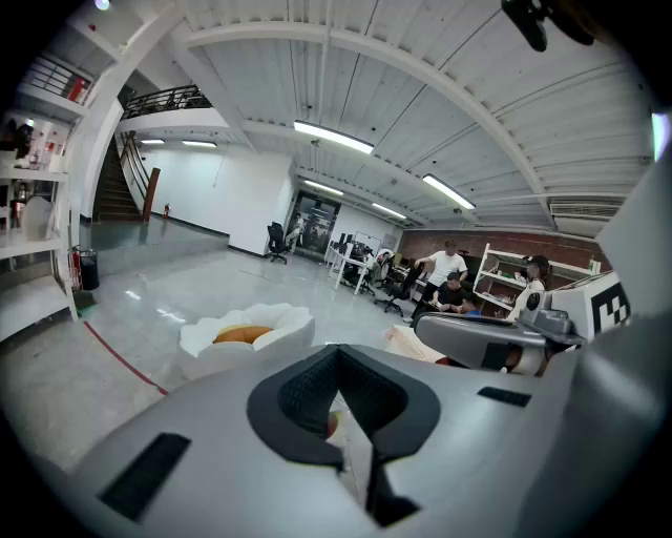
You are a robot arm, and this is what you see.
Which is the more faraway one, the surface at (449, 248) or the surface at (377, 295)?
Looks like the surface at (377, 295).

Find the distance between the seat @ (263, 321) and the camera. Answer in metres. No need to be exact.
Its depth is about 1.1 m.

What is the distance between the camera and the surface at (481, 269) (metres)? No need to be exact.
It's 2.4 m away.

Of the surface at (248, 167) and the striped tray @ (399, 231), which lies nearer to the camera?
I can't see the striped tray here.

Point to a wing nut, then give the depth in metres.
I don't see the wing nut anywhere in the frame.

